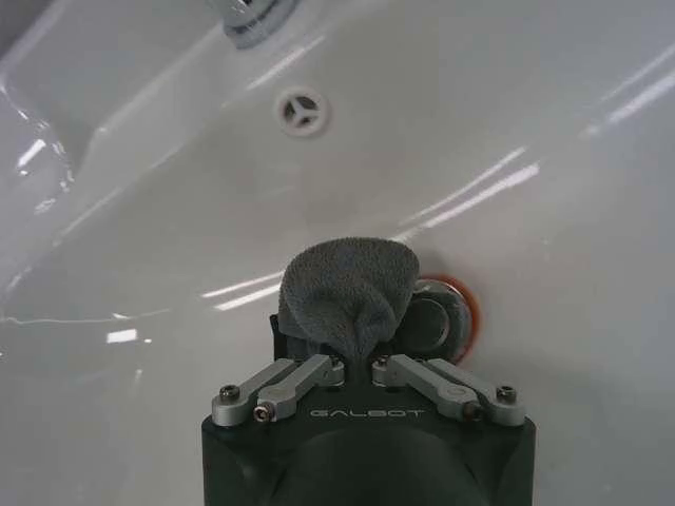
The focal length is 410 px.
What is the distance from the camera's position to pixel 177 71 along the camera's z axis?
0.955 feet

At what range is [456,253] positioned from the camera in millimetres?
238

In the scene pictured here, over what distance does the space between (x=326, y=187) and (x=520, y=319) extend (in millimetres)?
134

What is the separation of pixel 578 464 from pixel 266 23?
0.971ft

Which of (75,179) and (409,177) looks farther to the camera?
(75,179)

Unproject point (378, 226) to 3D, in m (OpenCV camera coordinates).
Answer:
(0.029, -0.018, 0.258)

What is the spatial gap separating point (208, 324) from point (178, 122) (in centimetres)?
14.3

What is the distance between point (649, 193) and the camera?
0.633 feet

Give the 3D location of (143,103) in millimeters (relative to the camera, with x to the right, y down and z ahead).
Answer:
(-141, -113, 306)

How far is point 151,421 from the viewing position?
317 millimetres

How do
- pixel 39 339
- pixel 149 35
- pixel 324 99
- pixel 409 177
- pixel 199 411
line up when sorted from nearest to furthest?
pixel 324 99, pixel 409 177, pixel 149 35, pixel 199 411, pixel 39 339

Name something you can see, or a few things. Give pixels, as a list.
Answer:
- small dark grey bunched towel (348, 290)

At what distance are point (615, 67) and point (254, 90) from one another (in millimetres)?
178

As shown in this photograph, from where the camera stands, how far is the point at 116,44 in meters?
0.277

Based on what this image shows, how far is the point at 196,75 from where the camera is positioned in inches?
10.84

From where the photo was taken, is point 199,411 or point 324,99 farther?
point 199,411

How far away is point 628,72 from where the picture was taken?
0.186 m

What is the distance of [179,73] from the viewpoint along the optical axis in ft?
0.953
